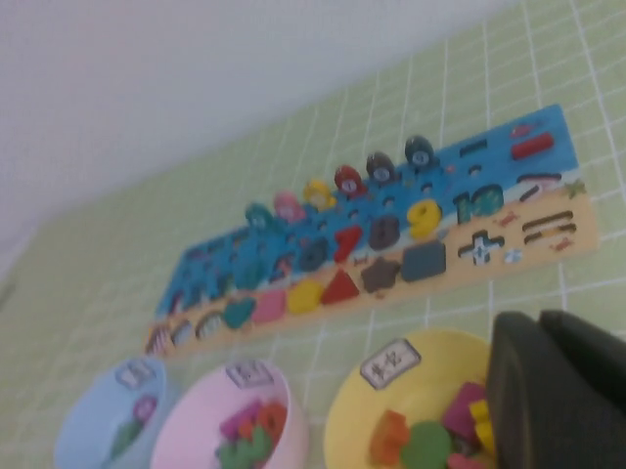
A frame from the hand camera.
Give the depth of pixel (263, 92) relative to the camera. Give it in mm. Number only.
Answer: 831
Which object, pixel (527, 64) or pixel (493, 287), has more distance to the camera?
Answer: pixel (527, 64)
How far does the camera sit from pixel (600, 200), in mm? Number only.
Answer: 420
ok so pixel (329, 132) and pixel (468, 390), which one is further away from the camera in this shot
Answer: pixel (329, 132)
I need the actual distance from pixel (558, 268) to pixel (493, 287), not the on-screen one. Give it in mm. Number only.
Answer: 44
